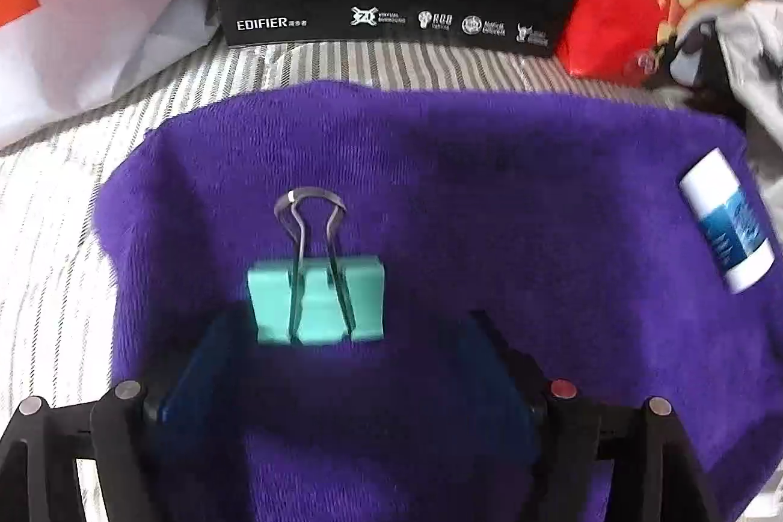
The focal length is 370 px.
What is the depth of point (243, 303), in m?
0.12
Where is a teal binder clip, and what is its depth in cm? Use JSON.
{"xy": [306, 300], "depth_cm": 11.0}
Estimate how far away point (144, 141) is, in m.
0.12
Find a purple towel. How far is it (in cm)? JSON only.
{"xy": [543, 213], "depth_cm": 14.2}
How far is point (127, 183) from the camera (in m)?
0.11
